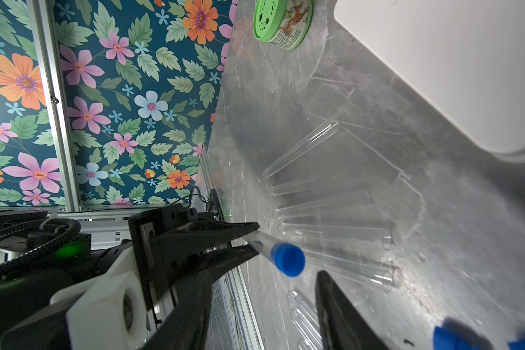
Operator: Can you confirm the jaws are lined up with the test tube at [329, 128] to within 3.9 centimetres? Reply YES or NO.
Robot: NO
Operator: What is the depth gap between the gripper fingertips and the test tube at [329, 128], along the approach direction only? Roughly is fine. Don't use digits.
Robot: fifteen centimetres
Operator: How far is it from the fingertips to the green-lidded jar at [282, 17]? Roughly is fine. Don't use digits.
Robot: twenty-six centimetres
